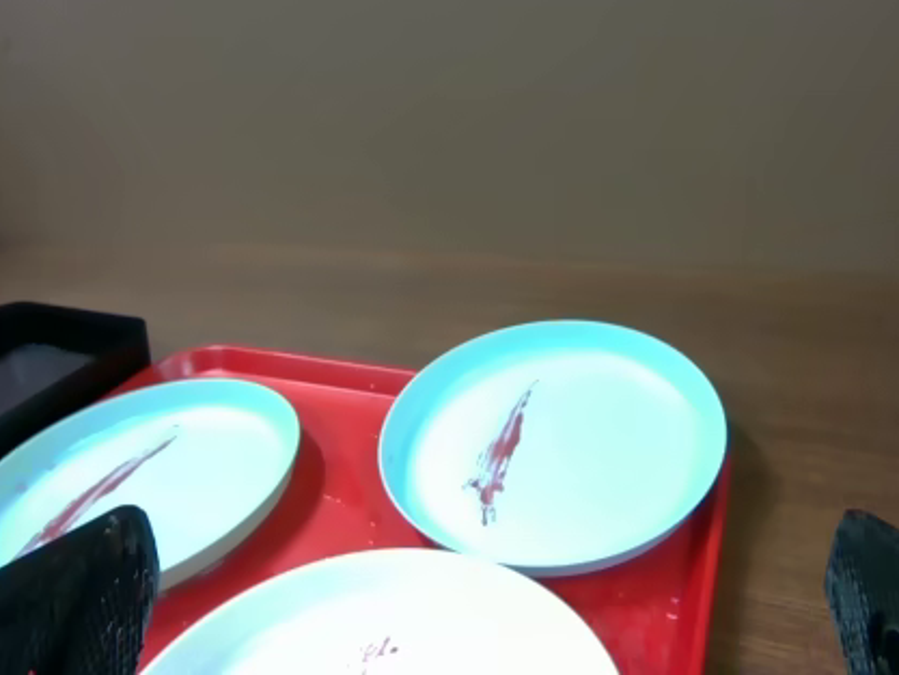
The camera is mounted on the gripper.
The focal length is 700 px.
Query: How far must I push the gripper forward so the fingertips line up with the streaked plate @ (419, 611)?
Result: 14.0cm
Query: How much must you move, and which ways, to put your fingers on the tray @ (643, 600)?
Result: 6.5cm to the right, 17.8cm down, 14.5cm forward
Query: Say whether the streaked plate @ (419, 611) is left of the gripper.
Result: Yes
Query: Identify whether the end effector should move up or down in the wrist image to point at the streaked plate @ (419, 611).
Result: Down
